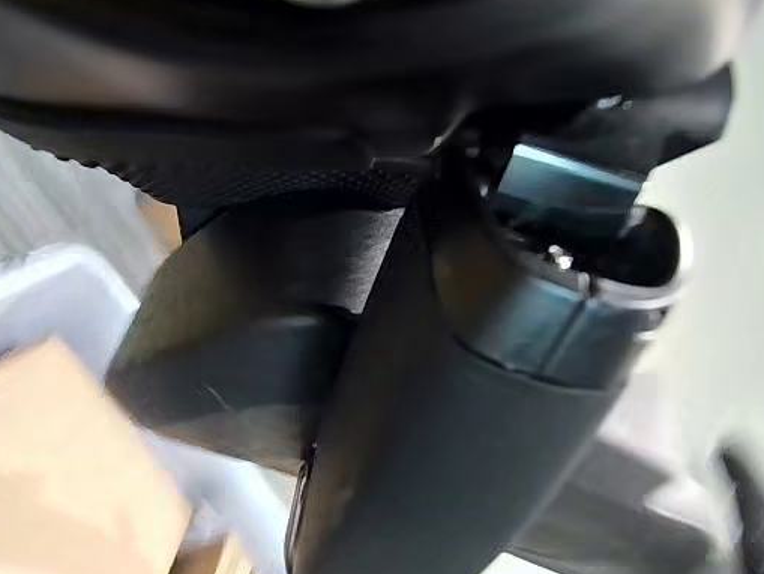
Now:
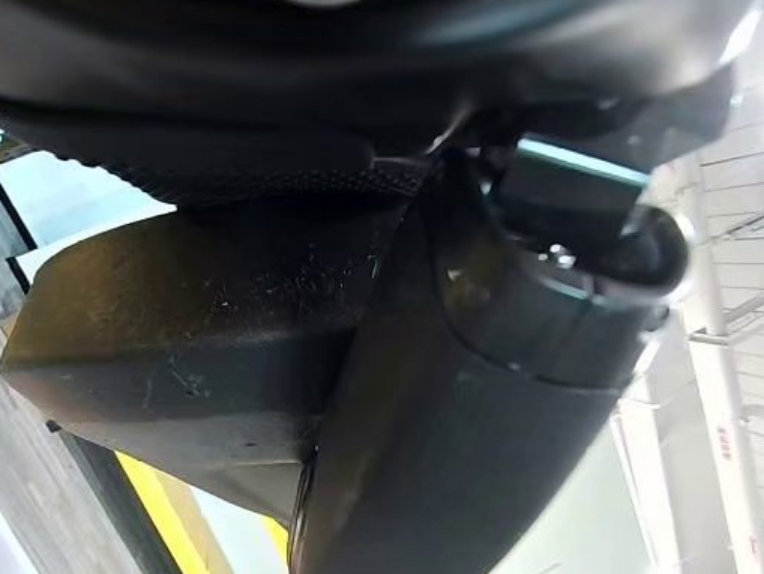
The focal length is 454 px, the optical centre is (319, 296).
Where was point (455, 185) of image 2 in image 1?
on the gripper
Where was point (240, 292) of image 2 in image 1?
moved
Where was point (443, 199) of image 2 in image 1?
on the gripper
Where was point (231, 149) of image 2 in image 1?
on the gripper
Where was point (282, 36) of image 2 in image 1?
on the gripper
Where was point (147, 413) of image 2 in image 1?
on the gripper
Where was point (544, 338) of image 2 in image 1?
on the gripper
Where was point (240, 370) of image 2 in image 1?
moved
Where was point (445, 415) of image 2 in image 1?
on the gripper
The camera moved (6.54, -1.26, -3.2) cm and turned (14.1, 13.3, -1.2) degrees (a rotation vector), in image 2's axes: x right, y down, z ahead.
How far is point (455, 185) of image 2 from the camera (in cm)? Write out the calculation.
Same point in image 1: it moves with the camera, so can't triangulate
Depth by eye: about 5.8 cm
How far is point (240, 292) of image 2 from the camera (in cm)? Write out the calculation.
Same point in image 1: it moved, so can't triangulate
Depth by eye: about 7.3 cm
